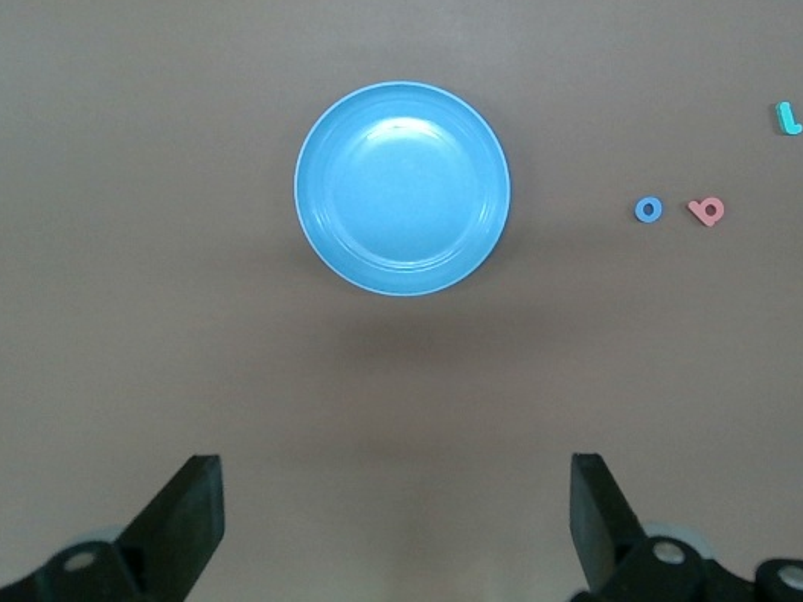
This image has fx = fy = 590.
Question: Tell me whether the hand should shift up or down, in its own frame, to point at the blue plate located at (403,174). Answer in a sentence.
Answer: For pointing at the blue plate located at (403,174), the required vertical shift in the end effector's frame is up.

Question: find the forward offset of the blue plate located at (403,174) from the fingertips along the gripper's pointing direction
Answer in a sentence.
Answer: In the pointing direction, the distance still to close between the jaws and the blue plate located at (403,174) is 0.401 m.

